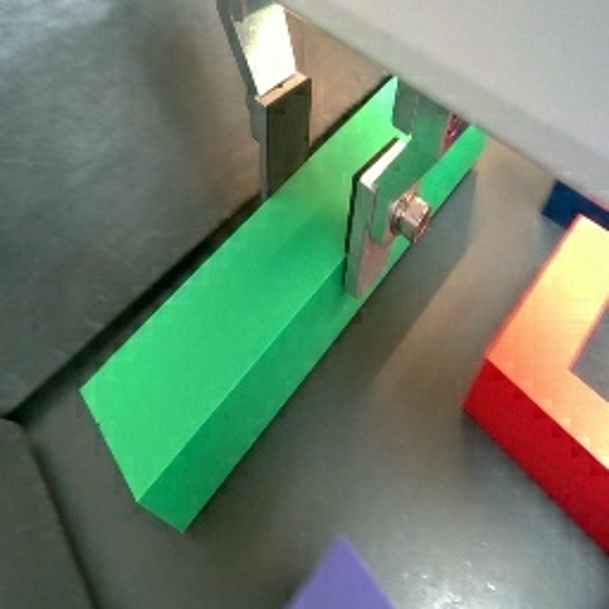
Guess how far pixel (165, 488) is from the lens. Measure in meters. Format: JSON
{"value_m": 0.118}
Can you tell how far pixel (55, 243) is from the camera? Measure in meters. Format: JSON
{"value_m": 0.159}
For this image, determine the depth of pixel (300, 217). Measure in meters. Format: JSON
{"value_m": 0.153}
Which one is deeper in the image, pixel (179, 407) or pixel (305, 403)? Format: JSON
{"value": "pixel (305, 403)"}
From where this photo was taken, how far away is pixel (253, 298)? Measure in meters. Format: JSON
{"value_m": 0.137}
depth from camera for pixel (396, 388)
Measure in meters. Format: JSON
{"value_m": 0.152}
